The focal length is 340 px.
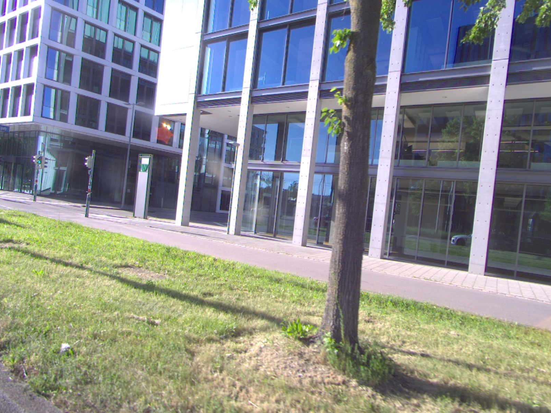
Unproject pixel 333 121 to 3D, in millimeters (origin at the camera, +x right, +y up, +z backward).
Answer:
(535, 746, -3089)

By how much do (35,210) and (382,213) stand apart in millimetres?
18590

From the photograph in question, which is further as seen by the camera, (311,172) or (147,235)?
(311,172)

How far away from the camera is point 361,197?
3044 millimetres

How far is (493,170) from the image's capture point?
454 inches

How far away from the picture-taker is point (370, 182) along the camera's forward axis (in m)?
3.06

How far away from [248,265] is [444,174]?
31.8 feet

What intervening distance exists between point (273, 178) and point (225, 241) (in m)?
7.48

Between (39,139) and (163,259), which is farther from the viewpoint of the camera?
(39,139)

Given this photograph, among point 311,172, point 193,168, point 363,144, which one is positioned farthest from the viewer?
point 193,168

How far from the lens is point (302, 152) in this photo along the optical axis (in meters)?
16.0

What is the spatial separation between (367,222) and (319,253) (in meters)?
10.7

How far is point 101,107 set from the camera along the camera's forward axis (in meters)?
35.7

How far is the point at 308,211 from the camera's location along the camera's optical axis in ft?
52.2

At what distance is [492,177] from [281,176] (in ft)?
39.6

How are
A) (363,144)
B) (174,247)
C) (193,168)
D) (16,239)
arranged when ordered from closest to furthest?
(363,144), (16,239), (174,247), (193,168)

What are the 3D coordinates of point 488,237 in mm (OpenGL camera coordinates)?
(7486, -1049, -11460)

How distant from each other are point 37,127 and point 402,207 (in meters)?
34.7

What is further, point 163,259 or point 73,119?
point 73,119

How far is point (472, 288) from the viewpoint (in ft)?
29.8

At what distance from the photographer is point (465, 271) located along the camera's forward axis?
530 inches

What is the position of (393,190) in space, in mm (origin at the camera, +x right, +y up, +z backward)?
(5482, 701, -15496)

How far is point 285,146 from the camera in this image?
69.9 feet
